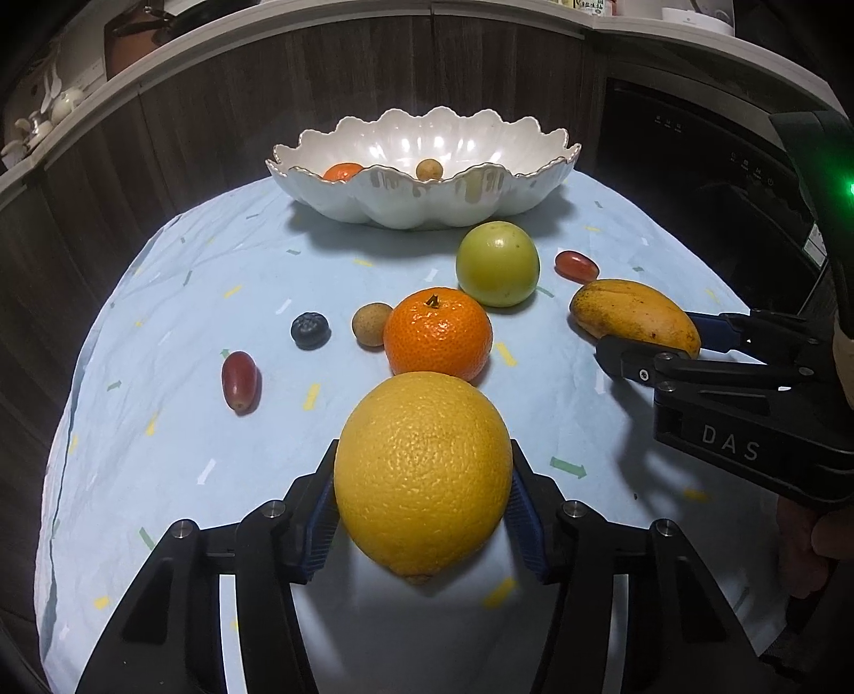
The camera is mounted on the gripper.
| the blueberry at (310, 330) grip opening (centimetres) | 2 |
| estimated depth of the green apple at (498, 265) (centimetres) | 16 |
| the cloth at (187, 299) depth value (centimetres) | 20 |
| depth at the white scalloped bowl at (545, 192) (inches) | 8 |
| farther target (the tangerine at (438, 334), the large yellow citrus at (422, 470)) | tangerine |
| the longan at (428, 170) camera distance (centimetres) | 28 |
